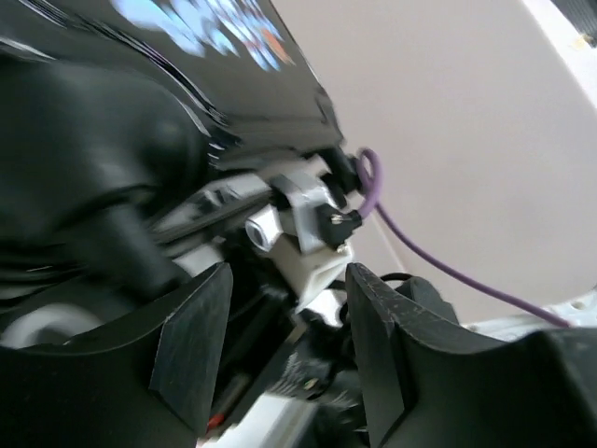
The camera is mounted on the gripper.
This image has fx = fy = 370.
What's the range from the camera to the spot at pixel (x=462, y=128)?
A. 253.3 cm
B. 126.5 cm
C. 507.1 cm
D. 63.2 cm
D
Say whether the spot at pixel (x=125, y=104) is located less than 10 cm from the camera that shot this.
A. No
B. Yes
A
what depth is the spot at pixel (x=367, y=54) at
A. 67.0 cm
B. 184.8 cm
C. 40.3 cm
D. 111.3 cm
A
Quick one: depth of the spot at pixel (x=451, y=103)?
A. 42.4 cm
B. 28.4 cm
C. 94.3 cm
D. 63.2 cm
D
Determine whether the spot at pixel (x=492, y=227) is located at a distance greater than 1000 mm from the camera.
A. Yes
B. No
B
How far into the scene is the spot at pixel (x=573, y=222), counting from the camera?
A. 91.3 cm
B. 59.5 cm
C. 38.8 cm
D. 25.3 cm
B
